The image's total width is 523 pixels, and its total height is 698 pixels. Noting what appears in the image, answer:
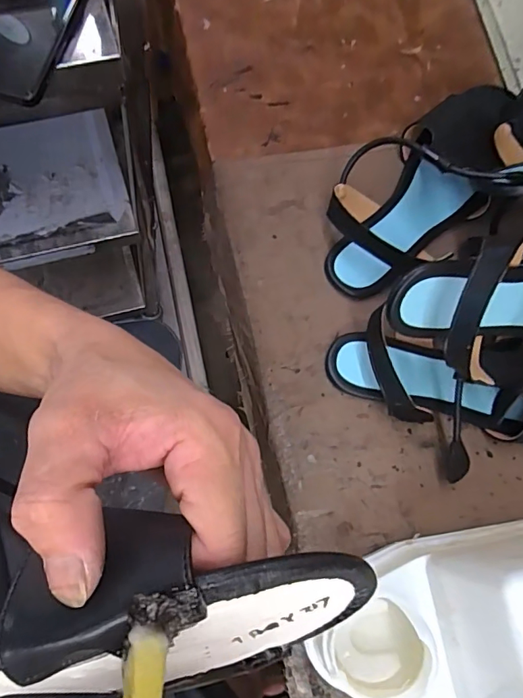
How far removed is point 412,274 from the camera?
1.065ft

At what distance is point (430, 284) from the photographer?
33.1cm

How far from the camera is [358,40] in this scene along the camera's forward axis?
0.503m

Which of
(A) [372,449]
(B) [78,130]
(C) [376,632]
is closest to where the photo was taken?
(C) [376,632]

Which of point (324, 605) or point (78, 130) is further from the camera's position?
point (78, 130)

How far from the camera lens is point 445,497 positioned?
39.1cm

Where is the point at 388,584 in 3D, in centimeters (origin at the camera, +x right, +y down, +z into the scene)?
(8.2, 16.3, 32.1)

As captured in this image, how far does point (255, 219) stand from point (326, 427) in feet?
0.615

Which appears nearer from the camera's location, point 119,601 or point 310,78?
point 119,601

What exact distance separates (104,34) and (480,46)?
357mm

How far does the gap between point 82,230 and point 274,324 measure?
395mm

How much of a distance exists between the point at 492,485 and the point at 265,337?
21.8 cm

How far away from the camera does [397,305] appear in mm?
335

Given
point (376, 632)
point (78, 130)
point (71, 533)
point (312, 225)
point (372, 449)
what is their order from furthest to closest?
point (78, 130)
point (312, 225)
point (372, 449)
point (376, 632)
point (71, 533)

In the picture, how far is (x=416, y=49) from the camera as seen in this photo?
517mm

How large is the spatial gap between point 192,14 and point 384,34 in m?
0.186

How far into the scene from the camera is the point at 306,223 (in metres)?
0.439

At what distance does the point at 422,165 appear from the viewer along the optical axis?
1.512 feet

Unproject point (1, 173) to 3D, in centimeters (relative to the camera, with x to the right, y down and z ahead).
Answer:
(-38.4, -24.6, 66.8)

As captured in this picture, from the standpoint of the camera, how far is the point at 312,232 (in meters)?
0.438

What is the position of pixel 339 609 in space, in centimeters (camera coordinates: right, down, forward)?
(2.5, 9.2, 16.1)

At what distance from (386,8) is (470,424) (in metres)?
0.411

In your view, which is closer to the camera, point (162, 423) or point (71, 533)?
point (71, 533)
